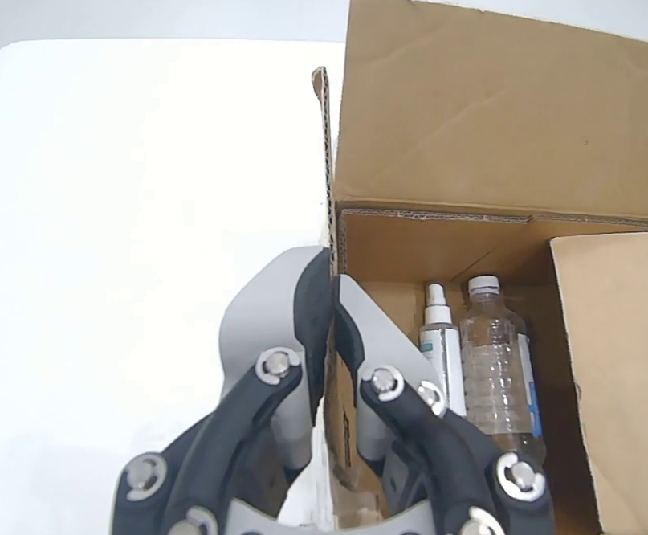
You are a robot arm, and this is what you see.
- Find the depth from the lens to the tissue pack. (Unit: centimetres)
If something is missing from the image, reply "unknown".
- unknown
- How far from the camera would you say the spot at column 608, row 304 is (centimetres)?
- ~27.3 centimeters
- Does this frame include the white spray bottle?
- yes
